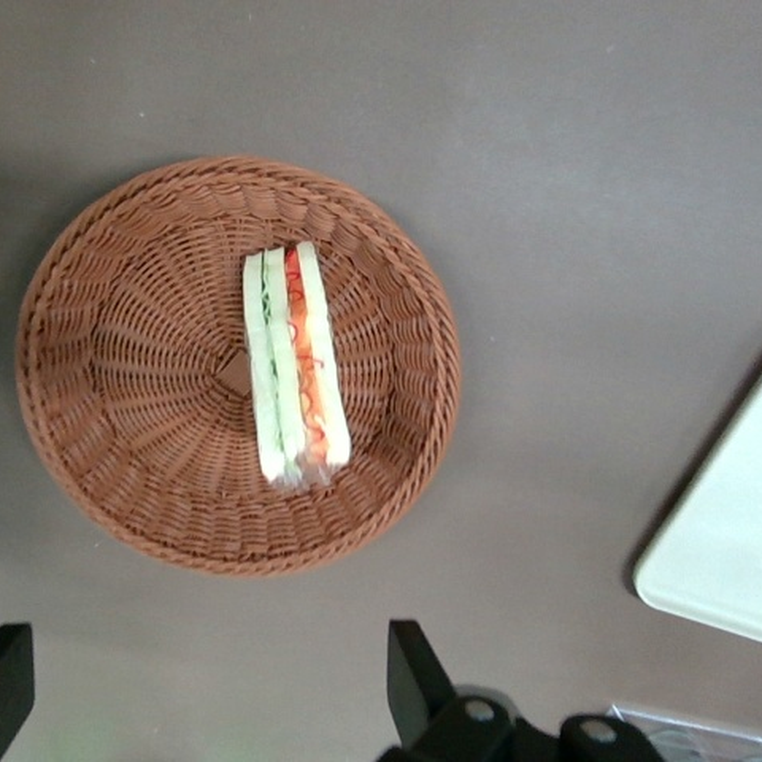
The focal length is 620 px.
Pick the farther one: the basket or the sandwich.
The basket
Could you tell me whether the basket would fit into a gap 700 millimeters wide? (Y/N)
Y
